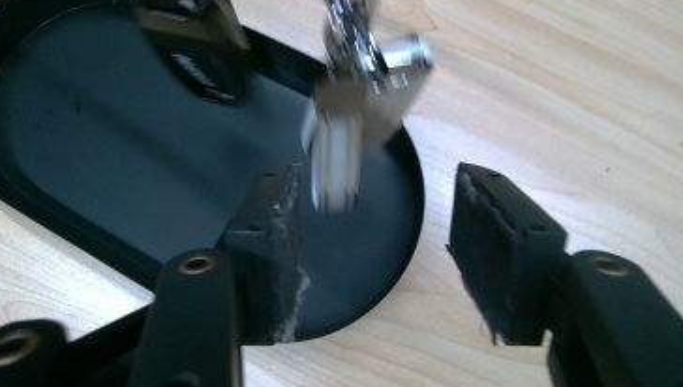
Nearer to camera: the tray floor located at (107, 136), or the surface at (248, 254)?
[A] the surface at (248, 254) [B] the tray floor located at (107, 136)
Answer: [A]
Less than 7 cm from the camera: is that where the dark keychain located at (194, 36) is?
[A] No [B] Yes
Answer: [A]
Find the depth of the surface at (53, 156).
[A] 25.6 cm [B] 45.6 cm
Answer: [A]
Please report the distance between the lens and the surface at (190, 271).
[A] 7.0 cm [B] 3.8 cm
Answer: [A]
Quick one: depth of the surface at (646, 96)?
[A] 15.3 cm [B] 26.2 cm [C] 8.9 cm [D] 44.9 cm
Answer: [B]
How far is the dark keychain located at (194, 36) located from the tray floor located at (107, 136)?
[A] 8.6 cm [B] 14.0 cm
Answer: [B]
